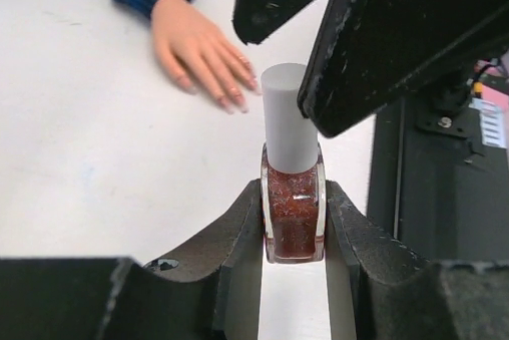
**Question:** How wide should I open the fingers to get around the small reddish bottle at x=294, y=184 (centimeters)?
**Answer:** 1.9 centimeters or so.

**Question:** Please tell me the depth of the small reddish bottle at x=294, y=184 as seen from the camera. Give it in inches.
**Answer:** 4.9 inches from the camera.

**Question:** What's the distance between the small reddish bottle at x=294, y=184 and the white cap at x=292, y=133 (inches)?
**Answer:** They're about 0.7 inches apart.

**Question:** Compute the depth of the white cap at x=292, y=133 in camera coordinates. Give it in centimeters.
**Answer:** It's about 11.3 centimeters away.

